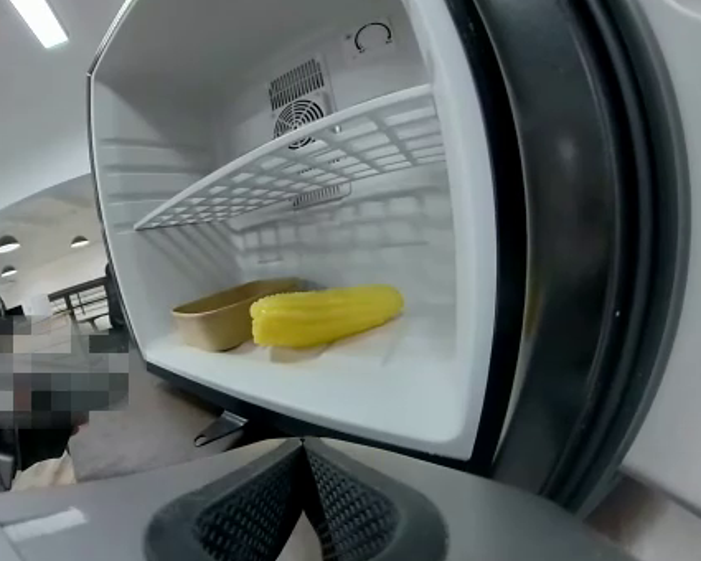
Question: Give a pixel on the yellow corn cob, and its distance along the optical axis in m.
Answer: (325, 312), 0.222 m

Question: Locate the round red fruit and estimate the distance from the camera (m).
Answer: I can't see the round red fruit here.

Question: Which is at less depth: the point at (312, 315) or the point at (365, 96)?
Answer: The point at (312, 315)

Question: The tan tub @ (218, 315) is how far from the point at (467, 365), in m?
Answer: Roughly 0.226 m

